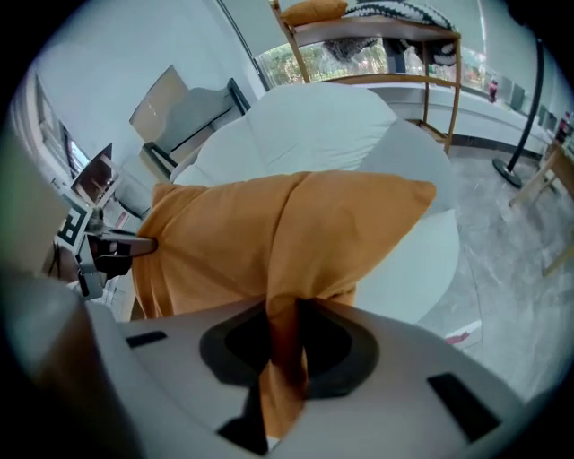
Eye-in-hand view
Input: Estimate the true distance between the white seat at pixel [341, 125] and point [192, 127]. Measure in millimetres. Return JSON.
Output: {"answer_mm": 830}
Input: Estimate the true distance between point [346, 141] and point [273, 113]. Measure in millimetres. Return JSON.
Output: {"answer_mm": 251}
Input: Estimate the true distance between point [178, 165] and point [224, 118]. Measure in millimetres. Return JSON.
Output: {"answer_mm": 484}
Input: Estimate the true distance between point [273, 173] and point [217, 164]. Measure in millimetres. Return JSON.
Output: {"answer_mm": 202}
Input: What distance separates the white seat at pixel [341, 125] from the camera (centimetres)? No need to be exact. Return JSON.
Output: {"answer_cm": 31}
